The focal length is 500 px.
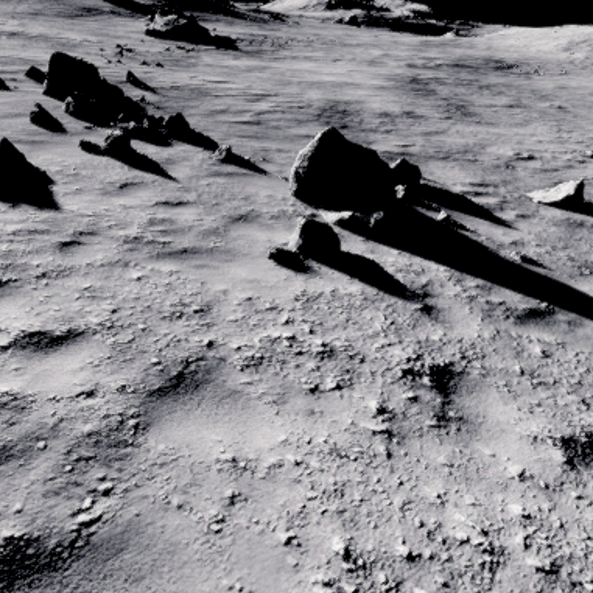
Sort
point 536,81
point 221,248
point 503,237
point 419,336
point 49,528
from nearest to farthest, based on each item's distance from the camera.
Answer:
point 49,528 → point 419,336 → point 221,248 → point 503,237 → point 536,81

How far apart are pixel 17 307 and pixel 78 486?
2.08m

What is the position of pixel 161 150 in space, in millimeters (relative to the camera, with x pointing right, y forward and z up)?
(-2982, 10329, 3223)

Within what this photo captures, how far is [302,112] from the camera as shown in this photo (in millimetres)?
17872

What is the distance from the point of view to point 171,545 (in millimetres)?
2522

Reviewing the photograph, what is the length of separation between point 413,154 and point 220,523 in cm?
1318

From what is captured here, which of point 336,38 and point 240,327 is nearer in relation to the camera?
point 240,327

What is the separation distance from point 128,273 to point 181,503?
293cm

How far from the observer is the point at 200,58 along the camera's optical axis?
2950cm

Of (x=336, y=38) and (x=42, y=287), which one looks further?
(x=336, y=38)

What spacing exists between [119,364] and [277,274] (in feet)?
8.35

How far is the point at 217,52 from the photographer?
121 feet

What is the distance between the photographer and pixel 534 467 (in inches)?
149

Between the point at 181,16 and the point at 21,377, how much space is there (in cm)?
5132

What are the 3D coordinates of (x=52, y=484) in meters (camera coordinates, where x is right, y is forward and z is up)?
(-1.31, 2.63, -0.99)

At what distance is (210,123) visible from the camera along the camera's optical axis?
1393 cm

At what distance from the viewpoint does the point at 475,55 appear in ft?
201

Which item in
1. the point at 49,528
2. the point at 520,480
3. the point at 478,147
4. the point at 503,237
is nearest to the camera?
the point at 49,528

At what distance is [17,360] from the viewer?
3.46 meters

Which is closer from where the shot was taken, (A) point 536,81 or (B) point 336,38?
(A) point 536,81

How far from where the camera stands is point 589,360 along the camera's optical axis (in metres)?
5.48

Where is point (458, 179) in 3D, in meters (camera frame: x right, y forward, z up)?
(3.81, 12.33, 2.87)

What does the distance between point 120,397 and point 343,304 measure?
2.77 metres
